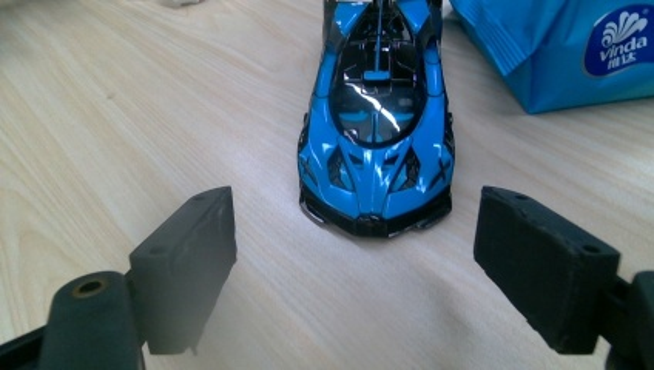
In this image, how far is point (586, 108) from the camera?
0.545ft

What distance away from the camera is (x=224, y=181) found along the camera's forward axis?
6.77 inches

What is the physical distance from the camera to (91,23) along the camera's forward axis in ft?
0.922

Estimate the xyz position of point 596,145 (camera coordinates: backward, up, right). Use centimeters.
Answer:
(-15.5, 1.8, 12.5)

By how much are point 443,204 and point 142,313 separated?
0.115 m

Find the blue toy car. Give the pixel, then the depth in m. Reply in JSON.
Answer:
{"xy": [375, 128], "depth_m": 0.146}

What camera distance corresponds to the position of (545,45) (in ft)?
0.463

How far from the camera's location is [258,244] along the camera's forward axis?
150 millimetres

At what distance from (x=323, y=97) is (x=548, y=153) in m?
0.109

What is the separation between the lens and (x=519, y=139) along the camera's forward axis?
0.531 feet

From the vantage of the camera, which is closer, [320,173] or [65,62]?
[320,173]

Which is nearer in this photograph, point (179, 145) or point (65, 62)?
point (179, 145)

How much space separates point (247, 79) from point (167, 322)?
0.177m

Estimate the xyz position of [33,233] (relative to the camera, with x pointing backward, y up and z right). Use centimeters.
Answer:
(-17.0, -2.5, -15.0)

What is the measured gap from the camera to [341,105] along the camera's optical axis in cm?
15.6

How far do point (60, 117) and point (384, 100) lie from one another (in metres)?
0.212

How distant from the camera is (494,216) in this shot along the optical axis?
8.6 cm

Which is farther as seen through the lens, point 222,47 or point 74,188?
point 222,47
